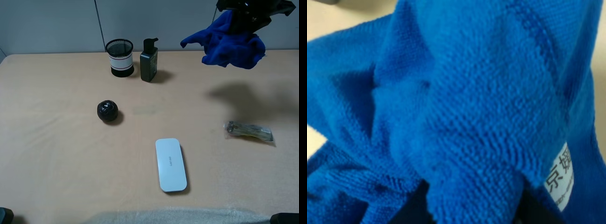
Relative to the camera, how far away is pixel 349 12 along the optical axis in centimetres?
32.8

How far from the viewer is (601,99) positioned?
30.0 centimetres

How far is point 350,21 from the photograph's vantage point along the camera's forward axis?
32.9 cm

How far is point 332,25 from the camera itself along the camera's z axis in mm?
333

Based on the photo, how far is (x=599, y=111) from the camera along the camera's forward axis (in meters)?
0.30

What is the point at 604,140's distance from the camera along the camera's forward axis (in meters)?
0.31
